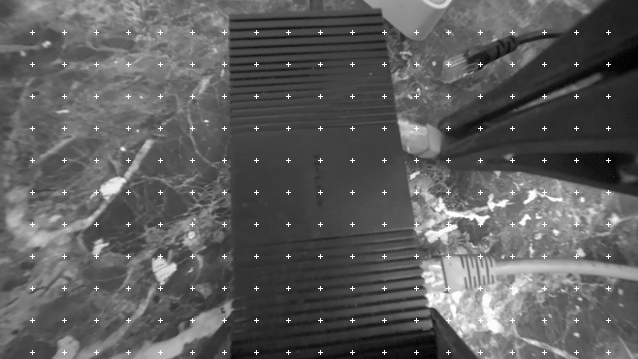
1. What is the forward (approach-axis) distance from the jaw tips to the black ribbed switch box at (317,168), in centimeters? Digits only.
1.8
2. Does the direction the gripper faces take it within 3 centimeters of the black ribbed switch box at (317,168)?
no
